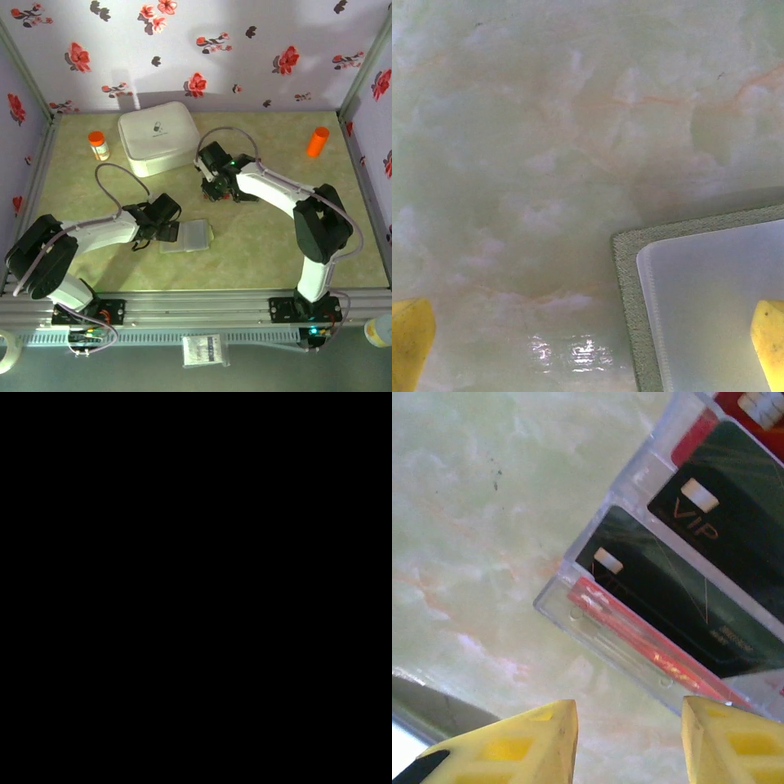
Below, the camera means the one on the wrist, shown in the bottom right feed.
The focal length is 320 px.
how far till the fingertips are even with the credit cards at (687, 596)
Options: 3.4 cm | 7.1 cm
3.4 cm

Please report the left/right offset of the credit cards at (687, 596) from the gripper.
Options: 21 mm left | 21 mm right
21 mm right

